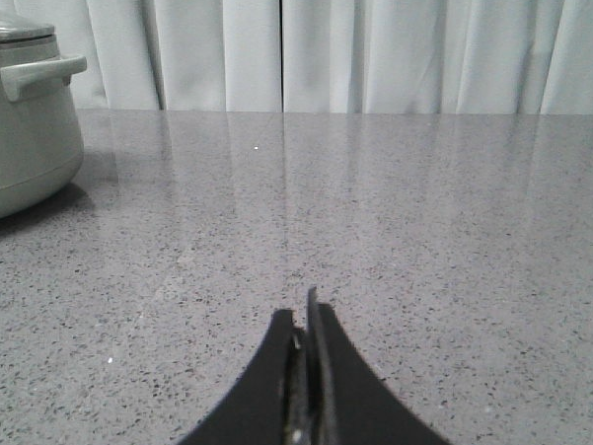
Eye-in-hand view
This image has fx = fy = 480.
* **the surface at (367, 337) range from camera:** 260 mm.
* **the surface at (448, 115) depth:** 731 mm.
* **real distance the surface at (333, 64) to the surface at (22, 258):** 531 mm.
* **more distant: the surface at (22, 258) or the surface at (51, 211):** The surface at (51, 211).
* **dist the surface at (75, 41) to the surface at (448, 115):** 582 mm.
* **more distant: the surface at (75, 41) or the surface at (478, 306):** The surface at (75, 41).
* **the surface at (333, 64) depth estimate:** 732 mm.
